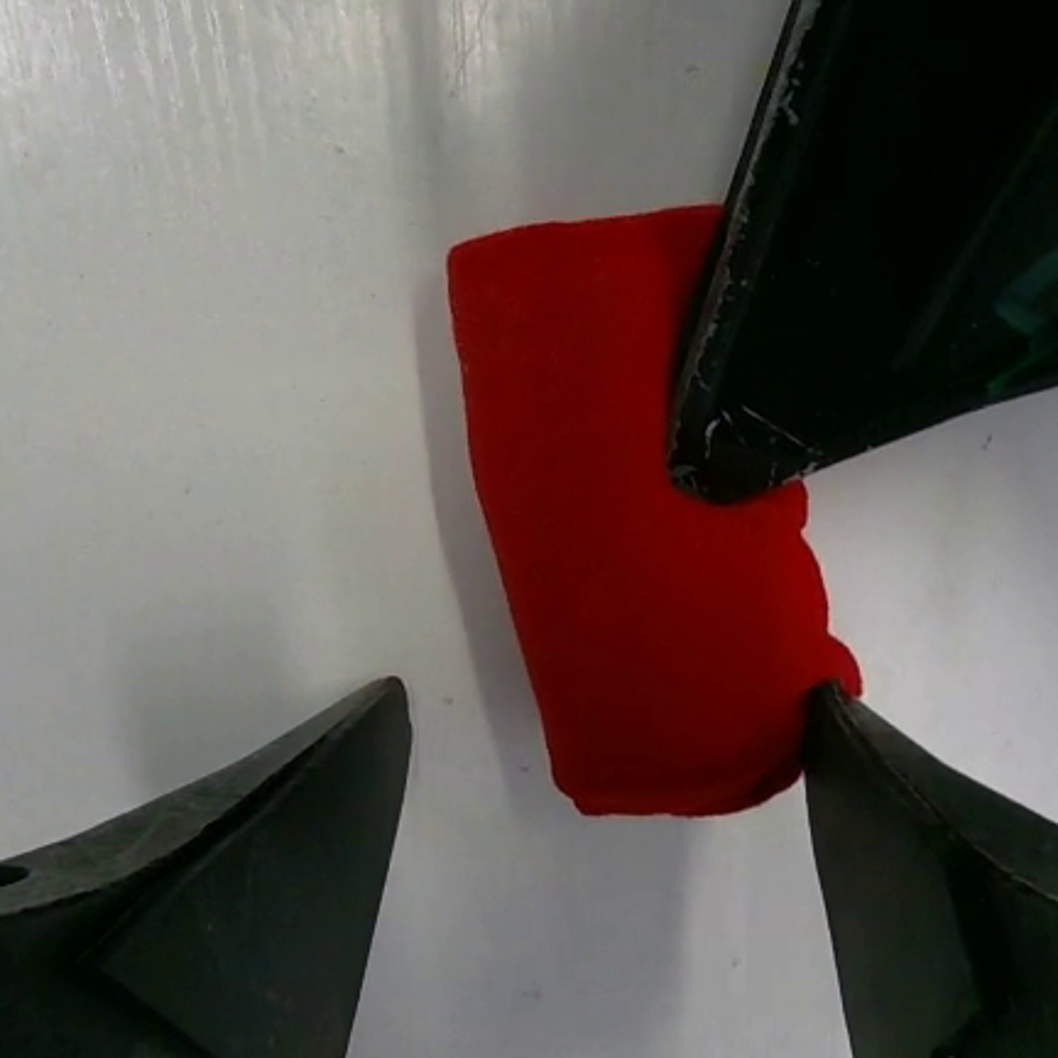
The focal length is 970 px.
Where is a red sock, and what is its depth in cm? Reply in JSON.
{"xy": [667, 611], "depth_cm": 13.6}
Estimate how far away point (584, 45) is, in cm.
13.8
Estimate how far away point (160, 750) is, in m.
0.144
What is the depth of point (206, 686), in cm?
14.4
